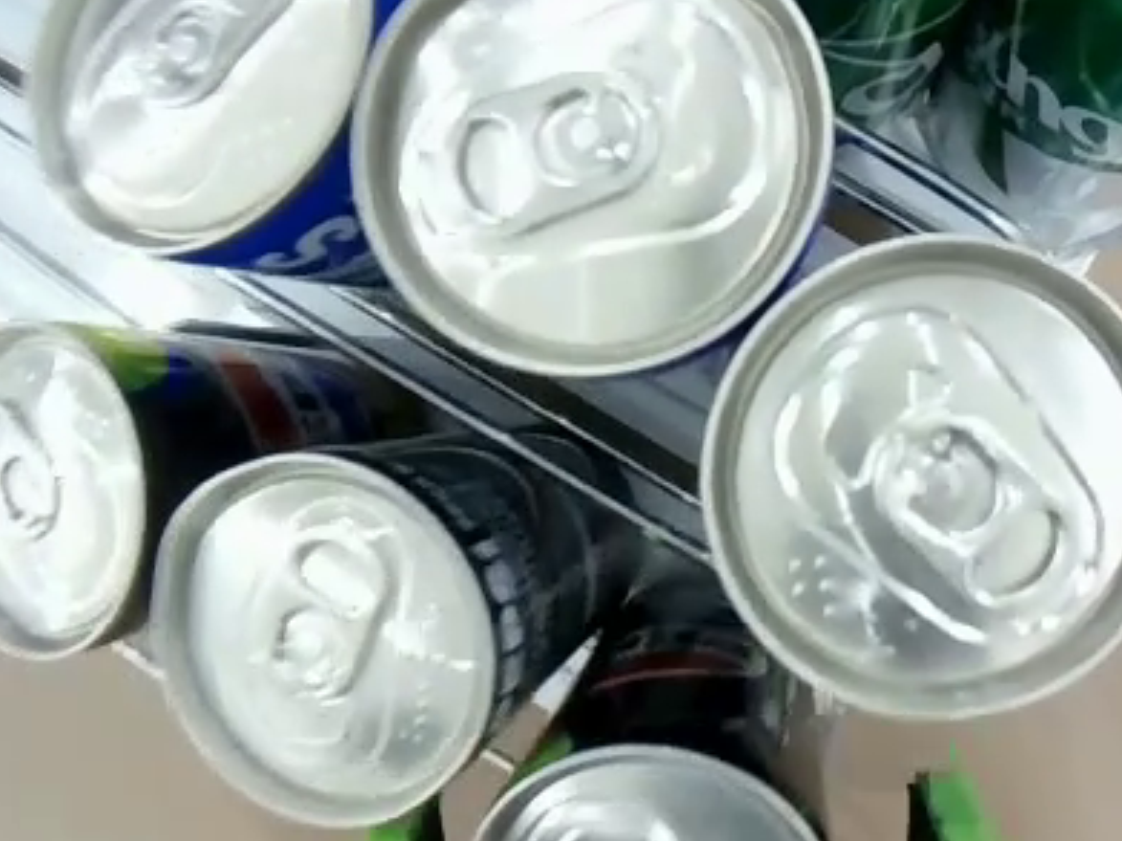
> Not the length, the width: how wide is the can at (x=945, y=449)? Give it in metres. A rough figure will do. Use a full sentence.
The physical width of the can at (x=945, y=449) comes out to 0.05 metres.
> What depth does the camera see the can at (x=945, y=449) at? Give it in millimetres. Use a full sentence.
The z-distance from the camera to the can at (x=945, y=449) is 106 millimetres.
